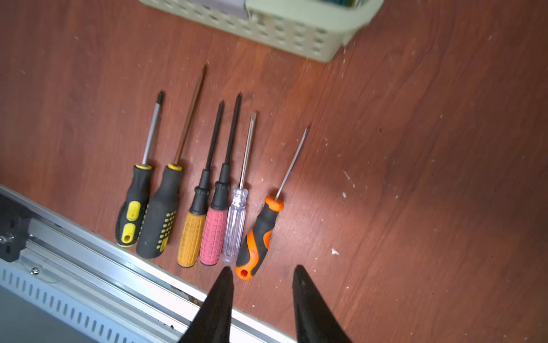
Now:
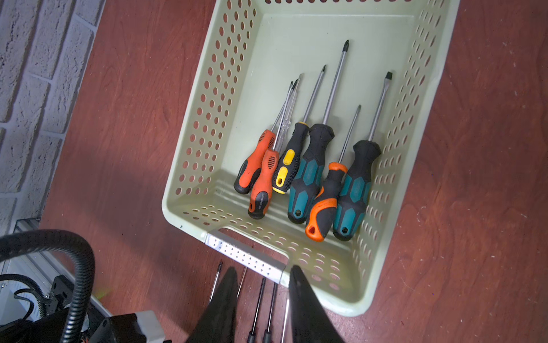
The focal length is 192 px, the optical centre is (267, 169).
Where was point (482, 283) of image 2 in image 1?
[462, 75]
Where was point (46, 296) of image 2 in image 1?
out of view
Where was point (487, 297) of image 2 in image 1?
[464, 89]
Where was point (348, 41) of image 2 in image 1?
out of view
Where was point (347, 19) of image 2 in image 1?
out of view
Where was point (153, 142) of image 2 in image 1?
out of view
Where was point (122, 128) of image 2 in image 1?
out of view
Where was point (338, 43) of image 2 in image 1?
out of view
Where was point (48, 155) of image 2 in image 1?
out of view
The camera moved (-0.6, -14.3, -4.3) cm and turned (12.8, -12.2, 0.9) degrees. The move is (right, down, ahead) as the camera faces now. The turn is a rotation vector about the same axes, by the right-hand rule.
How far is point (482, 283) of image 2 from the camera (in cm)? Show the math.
Match in image 1: (462, 75)
Lens distortion: small, but non-square pixels can throw off triangulation
Estimated depth ≈ 18.0 cm
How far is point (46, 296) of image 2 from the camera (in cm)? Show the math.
Match in image 1: out of view, so can't triangulate
Estimated depth ≈ 38.8 cm
